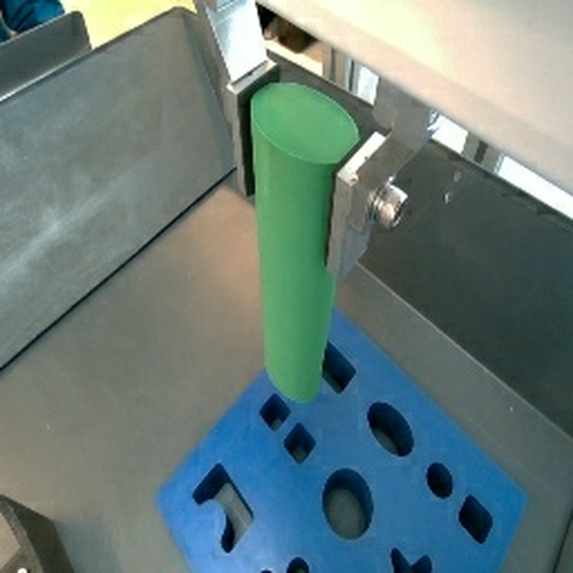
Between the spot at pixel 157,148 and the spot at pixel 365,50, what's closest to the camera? spot at pixel 365,50
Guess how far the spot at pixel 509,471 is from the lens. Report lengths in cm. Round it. 35
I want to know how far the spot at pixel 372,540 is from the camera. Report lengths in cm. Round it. 28
